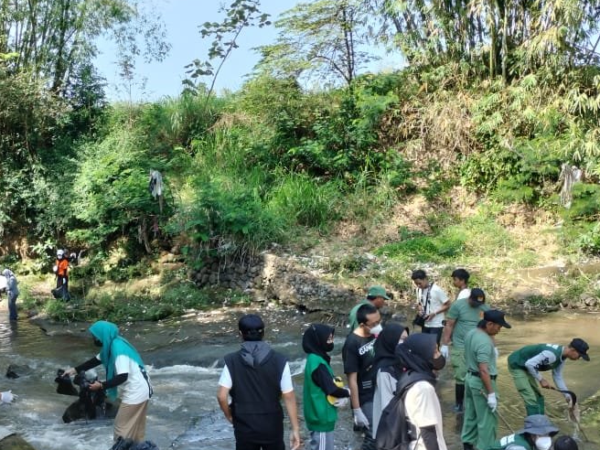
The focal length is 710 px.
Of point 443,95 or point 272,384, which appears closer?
point 272,384

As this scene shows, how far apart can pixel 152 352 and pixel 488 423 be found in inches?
281

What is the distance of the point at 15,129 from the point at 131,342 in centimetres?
869

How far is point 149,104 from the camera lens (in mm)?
21336

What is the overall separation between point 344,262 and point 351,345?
9.12 metres

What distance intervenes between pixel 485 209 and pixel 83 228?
9.75 metres

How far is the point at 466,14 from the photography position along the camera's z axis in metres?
17.2

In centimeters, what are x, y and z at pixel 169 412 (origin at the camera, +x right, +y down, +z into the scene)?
(-163, 236, 879)

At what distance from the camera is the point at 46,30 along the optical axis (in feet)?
60.9

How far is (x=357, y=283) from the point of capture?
1422cm

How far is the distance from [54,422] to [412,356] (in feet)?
18.8

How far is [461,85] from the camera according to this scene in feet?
58.9

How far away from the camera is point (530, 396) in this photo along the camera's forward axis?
20.6 ft

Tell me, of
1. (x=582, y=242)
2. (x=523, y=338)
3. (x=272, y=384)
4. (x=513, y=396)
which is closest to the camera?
(x=272, y=384)

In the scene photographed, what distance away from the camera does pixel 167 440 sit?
25.3 ft

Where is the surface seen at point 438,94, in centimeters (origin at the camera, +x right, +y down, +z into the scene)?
(334, -318, 1808)

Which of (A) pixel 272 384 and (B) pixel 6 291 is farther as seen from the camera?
(B) pixel 6 291

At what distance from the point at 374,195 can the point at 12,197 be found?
9369 mm

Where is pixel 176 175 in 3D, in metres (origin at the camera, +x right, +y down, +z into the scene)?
(-3.30, -1.33, 18.78)

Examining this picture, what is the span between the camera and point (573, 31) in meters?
16.4

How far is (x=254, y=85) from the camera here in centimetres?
1955

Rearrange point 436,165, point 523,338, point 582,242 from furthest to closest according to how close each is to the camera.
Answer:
point 436,165, point 582,242, point 523,338

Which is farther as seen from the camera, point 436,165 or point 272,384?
point 436,165
